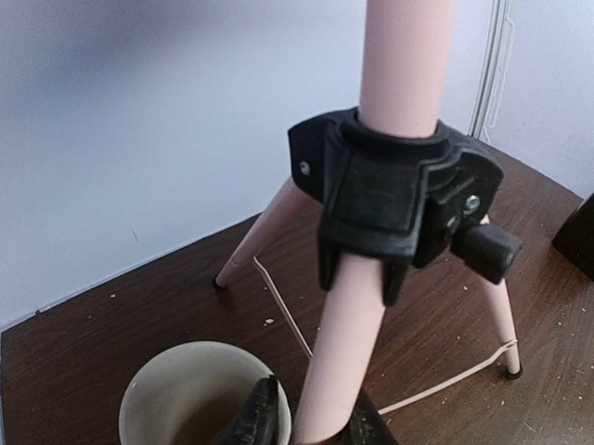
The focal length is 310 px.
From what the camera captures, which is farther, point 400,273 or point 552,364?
point 552,364

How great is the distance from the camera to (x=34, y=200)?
0.894ft

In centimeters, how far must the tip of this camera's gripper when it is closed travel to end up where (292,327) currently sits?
23.8

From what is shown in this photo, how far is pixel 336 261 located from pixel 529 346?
1.231 ft

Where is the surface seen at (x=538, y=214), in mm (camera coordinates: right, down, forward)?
(455, -34, 494)

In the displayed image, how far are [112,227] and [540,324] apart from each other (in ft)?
1.877

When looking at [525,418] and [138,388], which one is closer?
[138,388]

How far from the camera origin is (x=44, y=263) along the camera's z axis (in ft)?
1.019

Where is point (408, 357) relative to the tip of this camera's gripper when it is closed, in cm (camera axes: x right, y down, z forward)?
(10.7, 8.0, 20.6)

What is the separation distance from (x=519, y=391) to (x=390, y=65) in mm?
358

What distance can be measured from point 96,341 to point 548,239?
2.293ft

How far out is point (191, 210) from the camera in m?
0.418

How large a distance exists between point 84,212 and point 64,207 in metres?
0.028

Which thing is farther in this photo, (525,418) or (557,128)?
(557,128)

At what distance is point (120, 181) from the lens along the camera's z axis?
1.096 feet

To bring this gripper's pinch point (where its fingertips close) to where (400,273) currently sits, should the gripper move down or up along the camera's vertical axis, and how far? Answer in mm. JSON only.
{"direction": "up", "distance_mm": 44}

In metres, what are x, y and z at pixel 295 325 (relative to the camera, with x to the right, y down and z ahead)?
(-0.011, 0.101, 0.327)

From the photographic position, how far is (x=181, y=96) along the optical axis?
327 millimetres

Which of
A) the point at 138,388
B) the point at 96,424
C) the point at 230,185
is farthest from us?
the point at 230,185

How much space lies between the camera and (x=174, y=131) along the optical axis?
1.136ft

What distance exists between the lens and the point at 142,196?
0.362 meters

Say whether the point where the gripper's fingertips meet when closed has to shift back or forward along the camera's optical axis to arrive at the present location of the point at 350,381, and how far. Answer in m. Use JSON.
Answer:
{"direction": "back", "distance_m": 0.028}

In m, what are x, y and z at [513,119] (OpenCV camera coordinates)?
(0.567, -0.308, 0.685)

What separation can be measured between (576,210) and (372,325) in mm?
534

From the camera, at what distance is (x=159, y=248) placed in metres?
0.414

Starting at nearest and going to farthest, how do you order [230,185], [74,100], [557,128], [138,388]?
[138,388], [74,100], [230,185], [557,128]

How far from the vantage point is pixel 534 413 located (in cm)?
23.0
